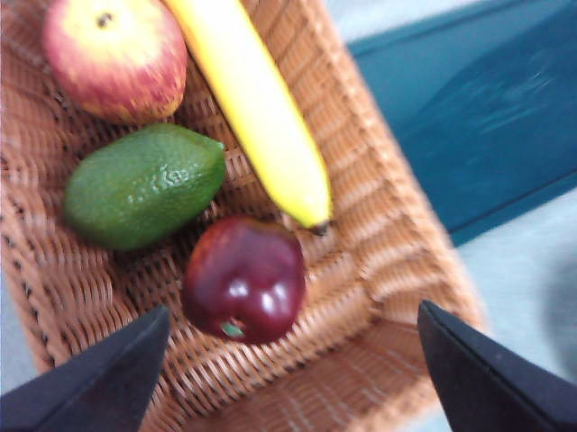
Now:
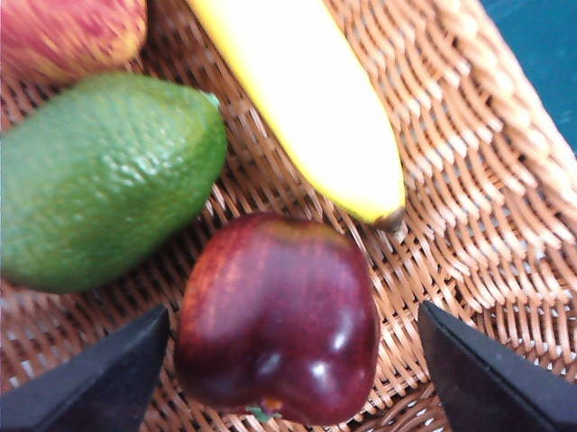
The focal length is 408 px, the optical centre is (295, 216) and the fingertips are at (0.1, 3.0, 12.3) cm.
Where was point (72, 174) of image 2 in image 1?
[142, 174]
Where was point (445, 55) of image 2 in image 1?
[355, 137]
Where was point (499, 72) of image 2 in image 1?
[381, 149]
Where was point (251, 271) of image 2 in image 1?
[234, 239]
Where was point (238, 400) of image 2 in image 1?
[218, 313]
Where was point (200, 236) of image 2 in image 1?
[198, 231]
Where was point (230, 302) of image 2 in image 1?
[222, 257]
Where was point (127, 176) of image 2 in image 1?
[171, 180]
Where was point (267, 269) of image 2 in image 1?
[243, 240]
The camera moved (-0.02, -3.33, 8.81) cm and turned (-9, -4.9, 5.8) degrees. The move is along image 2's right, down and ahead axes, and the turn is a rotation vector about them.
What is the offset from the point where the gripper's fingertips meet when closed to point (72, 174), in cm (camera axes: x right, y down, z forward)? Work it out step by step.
Match in image 1: (142, 174)
Lens distortion: small
Without the rotation = (142, 174) rotated by (9, 4.9, -5.8) degrees = (171, 124)
Parallax in x = 171 - 72 = 99 px
Pixels from centre = 171 - 295 = -124 px
Depth = (focal length * move right - pixels from centre * move ahead) / parallax = (408 * (-0.02) - (-124) * 8.81) / 99 = (-8.16 - (-1092.44)) / 99 = 1084.28 / 99 = 11.0 cm
Right of the camera = (x - centre x) * depth / focal length = (72 - 295) * 11.0 / 408 = -6.0 cm
Down from the camera = (y - centre y) * depth / focal length = (174 - 216) * 11.0 / 408 = -1.1 cm
From the fingertips = (right, down, depth) - fingertips = (-6.0, -1.1, 11.0) - (0.1, 3.0, 12.3) = (-6.1, -4.1, -1.3) cm
Would the fingertips close on that exact spot? no
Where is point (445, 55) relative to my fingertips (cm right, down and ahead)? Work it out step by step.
Match in image 1: (355, 137)
Lens distortion: small
Without the rotation = (355, 137) rotated by (9, 4.9, -5.8) degrees = (383, 58)
Parallax in x = 383 - 445 = -62 px
Pixels from centre = 383 - 295 = 88 px
Depth = (focal length * move right - pixels from centre * move ahead) / parallax = (408 * (-0.02) - 88 * 8.81) / (-62) = (-8.16 - 775.28) / (-62) = -783.44 / (-62) = 12.6 cm
Right of the camera = (x - centre x) * depth / focal length = (445 - 295) * 12.6 / 408 = 4.6 cm
Down from the camera = (y - centre y) * depth / focal length = (55 - 216) * 12.6 / 408 = -5.0 cm
From the fingertips = (right, down, depth) - fingertips = (4.6, -5.0, 12.6) - (0.1, 3.0, 12.3) = (4.5, -8.0, 0.3) cm
Would the fingertips close on that exact spot? no
